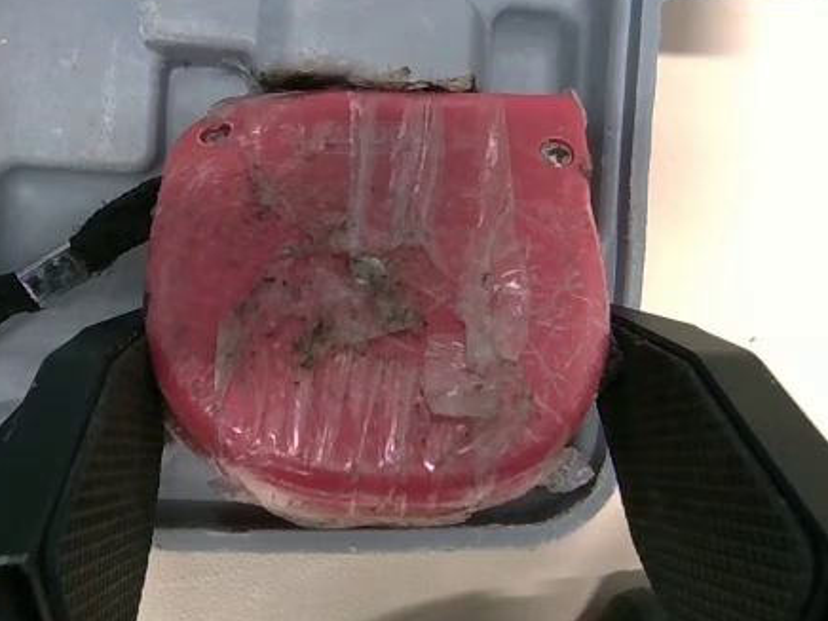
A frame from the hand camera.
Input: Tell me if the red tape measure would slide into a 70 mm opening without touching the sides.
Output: yes
